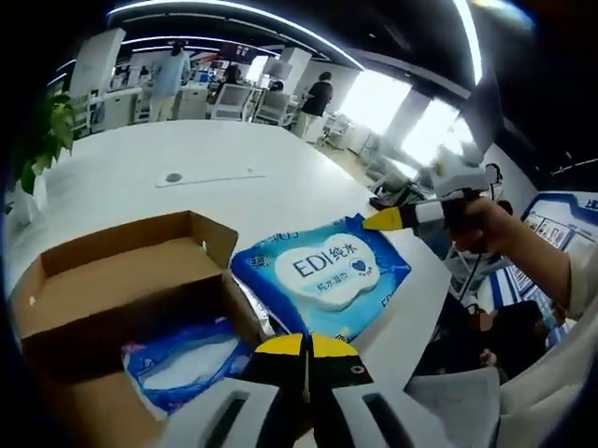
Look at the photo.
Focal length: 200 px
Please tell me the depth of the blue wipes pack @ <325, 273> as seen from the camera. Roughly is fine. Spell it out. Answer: Sixteen centimetres
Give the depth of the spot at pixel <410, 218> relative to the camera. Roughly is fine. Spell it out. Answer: Twenty centimetres
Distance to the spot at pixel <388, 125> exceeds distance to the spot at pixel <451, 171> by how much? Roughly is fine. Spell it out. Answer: Three hundred forty-one centimetres
